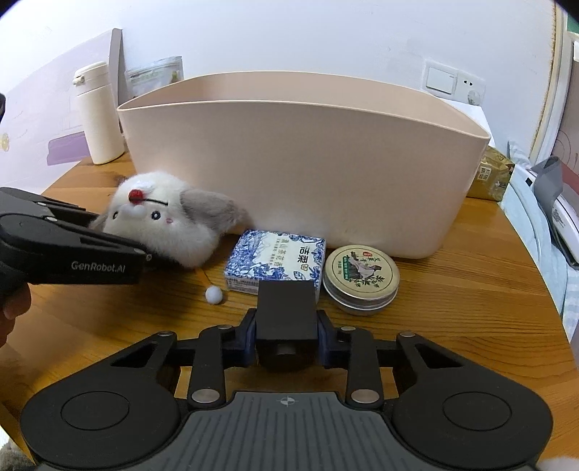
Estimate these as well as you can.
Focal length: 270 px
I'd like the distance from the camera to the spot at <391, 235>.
187mm or so.
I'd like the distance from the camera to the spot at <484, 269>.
206mm or so.
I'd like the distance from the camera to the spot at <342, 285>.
168mm or so.
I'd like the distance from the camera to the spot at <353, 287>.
167mm or so.
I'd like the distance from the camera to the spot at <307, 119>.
134mm or so.
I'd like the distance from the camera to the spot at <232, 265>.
178mm or so.
